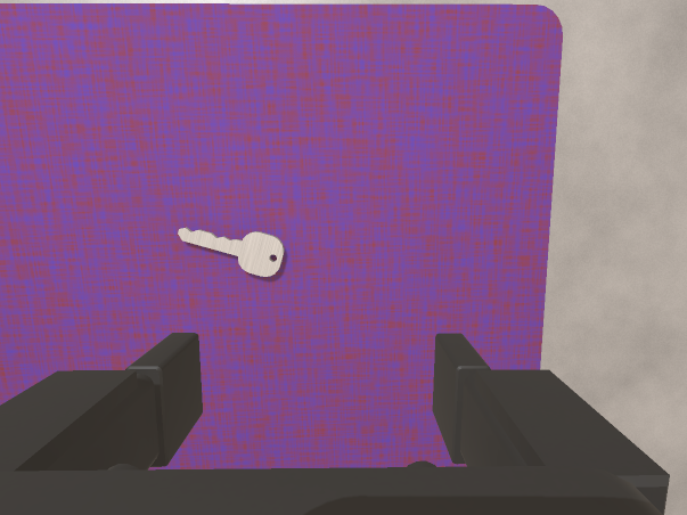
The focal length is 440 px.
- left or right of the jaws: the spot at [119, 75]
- Should be left.
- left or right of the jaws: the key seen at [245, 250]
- Should be left.
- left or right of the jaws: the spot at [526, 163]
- Should be right.
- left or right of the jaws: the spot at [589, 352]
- Should be right.
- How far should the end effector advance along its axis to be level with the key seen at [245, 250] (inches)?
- Something like 4.5in.
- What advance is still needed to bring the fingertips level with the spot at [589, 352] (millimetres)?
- 123mm along the approach axis.
